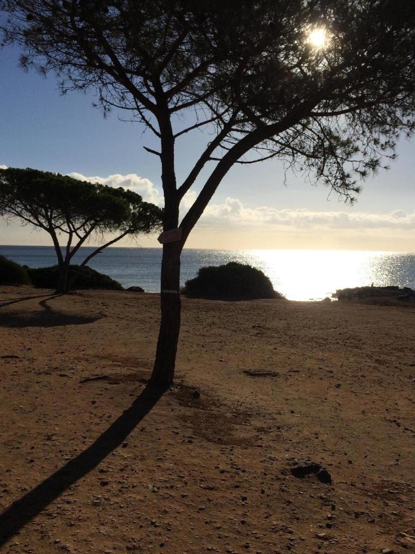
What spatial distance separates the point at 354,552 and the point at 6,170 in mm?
21433

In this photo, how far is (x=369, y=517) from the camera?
4222 mm

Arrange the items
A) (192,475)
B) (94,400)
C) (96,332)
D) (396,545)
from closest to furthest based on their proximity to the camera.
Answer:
(396,545) < (192,475) < (94,400) < (96,332)

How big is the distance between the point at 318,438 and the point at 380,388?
276 centimetres

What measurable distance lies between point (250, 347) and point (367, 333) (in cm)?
392

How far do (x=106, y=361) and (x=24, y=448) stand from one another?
3.92 metres

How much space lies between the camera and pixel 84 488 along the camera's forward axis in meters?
4.41

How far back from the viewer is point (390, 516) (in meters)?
4.25

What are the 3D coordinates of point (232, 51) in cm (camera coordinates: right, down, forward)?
(36, -319, 723)

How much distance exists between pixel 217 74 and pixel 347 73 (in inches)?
77.1

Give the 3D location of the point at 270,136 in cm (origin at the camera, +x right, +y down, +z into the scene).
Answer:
(92, -206, 750)

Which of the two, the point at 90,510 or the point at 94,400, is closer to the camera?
the point at 90,510

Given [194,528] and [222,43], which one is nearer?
[194,528]

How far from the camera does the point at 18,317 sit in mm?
13985

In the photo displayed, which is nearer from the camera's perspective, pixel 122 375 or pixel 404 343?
pixel 122 375

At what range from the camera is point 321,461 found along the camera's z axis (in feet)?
17.4

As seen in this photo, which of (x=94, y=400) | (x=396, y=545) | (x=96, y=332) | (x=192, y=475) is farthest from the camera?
(x=96, y=332)

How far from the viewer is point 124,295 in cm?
2227

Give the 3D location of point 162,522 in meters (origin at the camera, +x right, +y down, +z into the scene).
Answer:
(-0.34, 1.84, 3.97)

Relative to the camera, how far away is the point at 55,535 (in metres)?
3.71

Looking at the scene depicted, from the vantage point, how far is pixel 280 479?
4798 mm

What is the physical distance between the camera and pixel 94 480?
179 inches

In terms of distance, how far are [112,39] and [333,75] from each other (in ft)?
10.7
